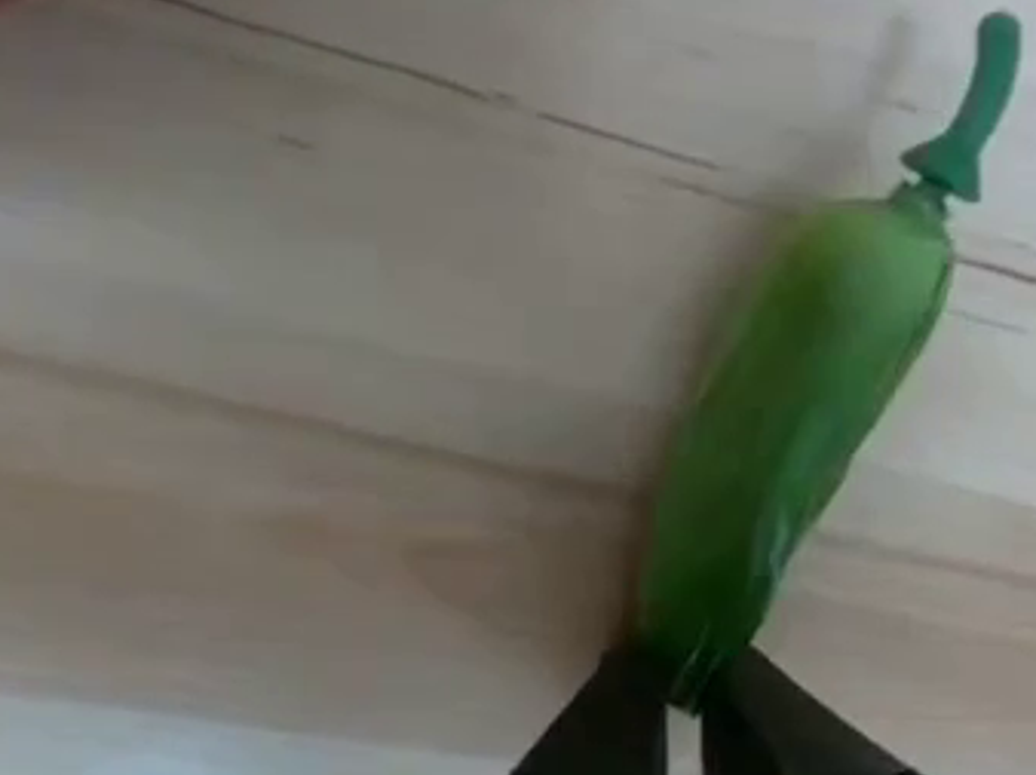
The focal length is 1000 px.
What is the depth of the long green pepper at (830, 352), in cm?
8.9
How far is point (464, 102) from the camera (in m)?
0.080
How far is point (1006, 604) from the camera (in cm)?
11.2
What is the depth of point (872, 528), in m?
0.105
